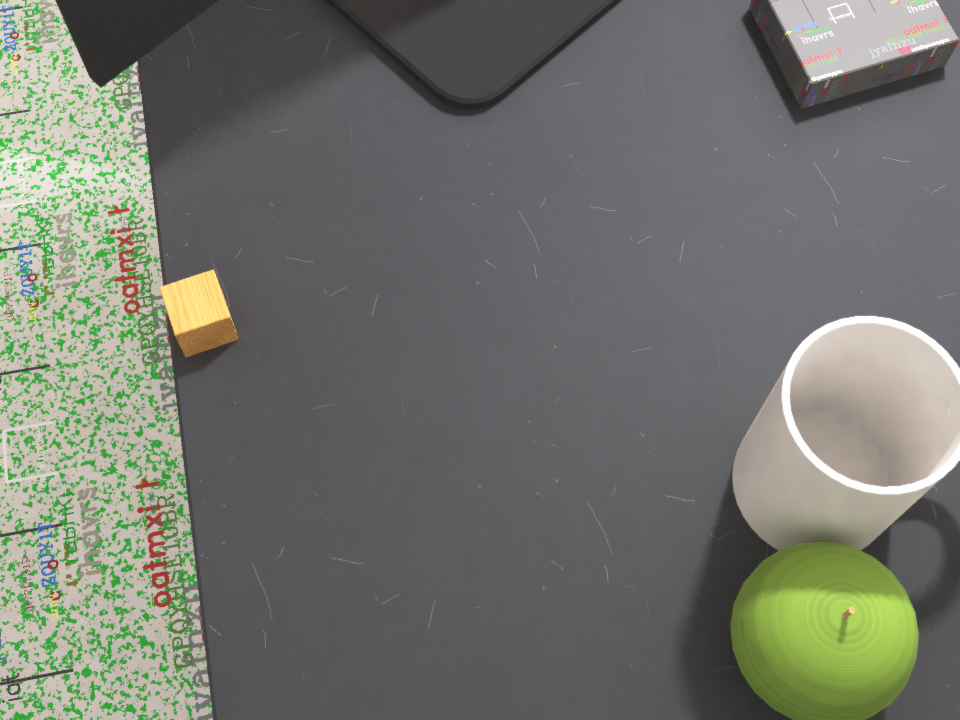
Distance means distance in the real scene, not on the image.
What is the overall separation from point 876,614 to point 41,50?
4.403 ft

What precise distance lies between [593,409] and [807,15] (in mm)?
255

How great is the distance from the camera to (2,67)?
1584mm

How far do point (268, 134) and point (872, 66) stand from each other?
1.082 feet

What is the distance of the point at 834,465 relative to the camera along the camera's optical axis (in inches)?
25.50

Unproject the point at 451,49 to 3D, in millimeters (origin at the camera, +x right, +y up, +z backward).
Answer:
(-16, 172, -733)

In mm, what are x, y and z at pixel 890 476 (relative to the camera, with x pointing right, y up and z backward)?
(200, -57, -642)

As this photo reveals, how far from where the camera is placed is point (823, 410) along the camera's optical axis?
0.657 meters

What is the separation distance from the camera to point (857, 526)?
1.891 ft

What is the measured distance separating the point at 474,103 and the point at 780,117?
0.169 m

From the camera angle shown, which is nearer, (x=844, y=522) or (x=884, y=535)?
(x=844, y=522)

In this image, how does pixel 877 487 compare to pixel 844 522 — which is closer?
pixel 877 487

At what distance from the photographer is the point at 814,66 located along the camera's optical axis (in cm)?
71.3

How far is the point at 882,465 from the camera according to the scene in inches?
25.51

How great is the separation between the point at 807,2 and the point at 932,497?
280 millimetres

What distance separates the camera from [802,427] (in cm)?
65.5

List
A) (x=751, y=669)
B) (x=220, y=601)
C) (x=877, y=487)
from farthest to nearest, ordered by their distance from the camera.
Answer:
(x=220, y=601), (x=751, y=669), (x=877, y=487)

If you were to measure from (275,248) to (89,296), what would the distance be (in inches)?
33.06

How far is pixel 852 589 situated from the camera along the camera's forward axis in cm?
55.5

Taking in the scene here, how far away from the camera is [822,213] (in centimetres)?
70.7

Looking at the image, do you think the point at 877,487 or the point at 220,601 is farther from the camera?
the point at 220,601

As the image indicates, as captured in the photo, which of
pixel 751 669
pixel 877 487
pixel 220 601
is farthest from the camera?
pixel 220 601

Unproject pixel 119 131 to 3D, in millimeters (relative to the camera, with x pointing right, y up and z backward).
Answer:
(-423, 268, -1551)
